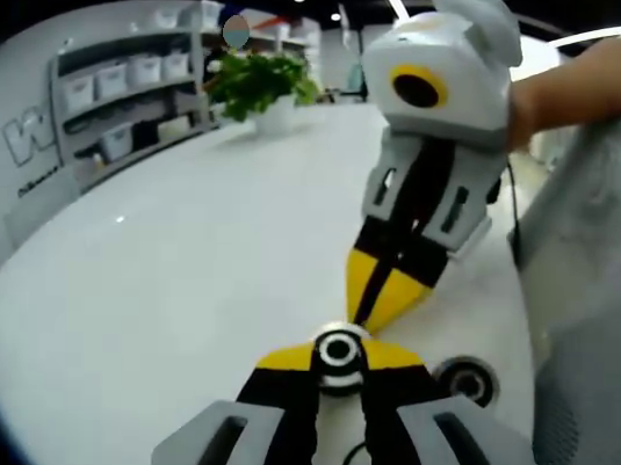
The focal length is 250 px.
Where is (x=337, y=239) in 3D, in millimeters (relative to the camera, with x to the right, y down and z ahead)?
(26, 7, 243)

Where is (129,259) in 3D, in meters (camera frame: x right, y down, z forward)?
(-0.233, 0.034, 0.255)

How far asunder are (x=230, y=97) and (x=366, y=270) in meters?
0.761

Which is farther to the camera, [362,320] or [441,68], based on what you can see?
[362,320]

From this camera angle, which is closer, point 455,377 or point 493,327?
point 455,377

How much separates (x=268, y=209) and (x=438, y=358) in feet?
0.840

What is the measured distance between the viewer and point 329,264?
8.35 inches

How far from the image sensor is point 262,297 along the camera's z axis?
7.42 inches

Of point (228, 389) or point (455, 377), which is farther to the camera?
point (228, 389)

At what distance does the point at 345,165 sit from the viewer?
1.414 ft

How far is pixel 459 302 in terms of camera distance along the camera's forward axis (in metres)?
0.156

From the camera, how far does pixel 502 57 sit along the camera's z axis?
0.217 feet

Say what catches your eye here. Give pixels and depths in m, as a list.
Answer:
- wheel (339,353): 0.121 m

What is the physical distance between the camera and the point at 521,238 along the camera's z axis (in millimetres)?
193

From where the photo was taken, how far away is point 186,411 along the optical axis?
10.9cm

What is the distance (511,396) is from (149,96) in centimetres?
301.9

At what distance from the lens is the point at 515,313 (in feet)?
0.433

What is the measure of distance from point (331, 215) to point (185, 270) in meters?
0.172
